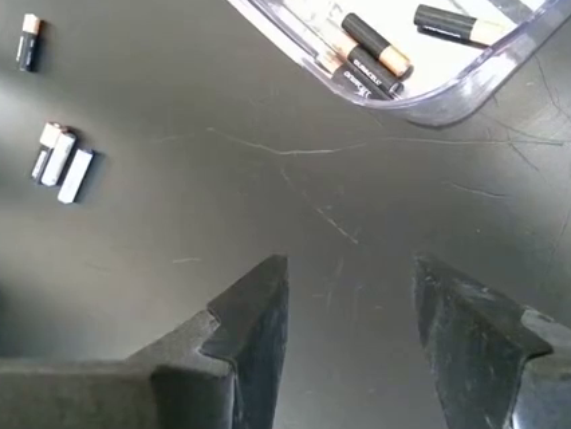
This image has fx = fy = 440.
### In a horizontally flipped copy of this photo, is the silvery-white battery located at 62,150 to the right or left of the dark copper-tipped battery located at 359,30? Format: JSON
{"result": "right"}

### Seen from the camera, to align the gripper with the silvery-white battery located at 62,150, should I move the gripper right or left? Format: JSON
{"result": "left"}

